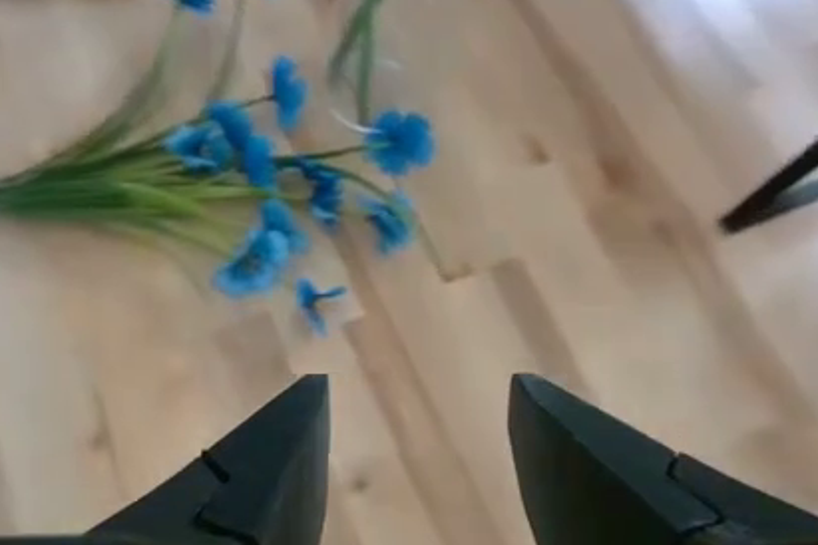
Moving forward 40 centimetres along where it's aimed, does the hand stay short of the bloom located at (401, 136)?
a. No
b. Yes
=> a
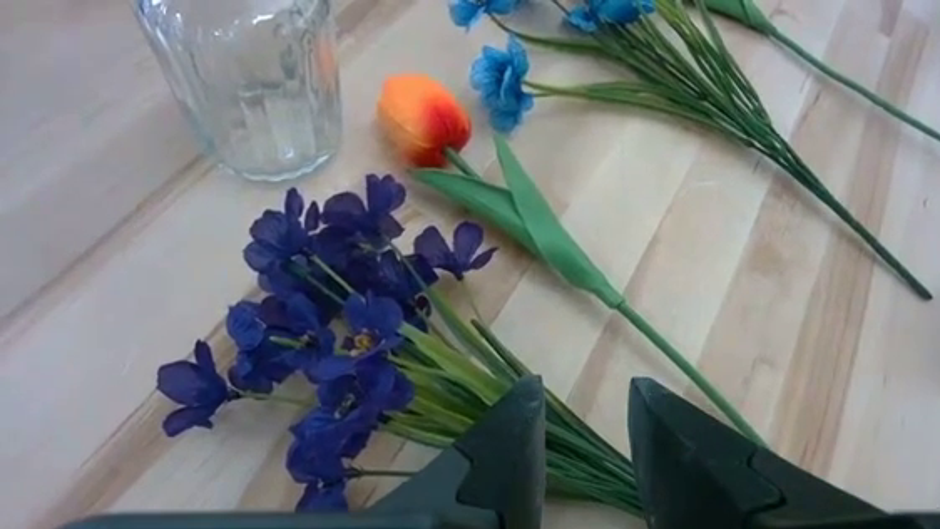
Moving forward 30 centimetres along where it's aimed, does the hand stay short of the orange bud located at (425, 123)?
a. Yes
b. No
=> b
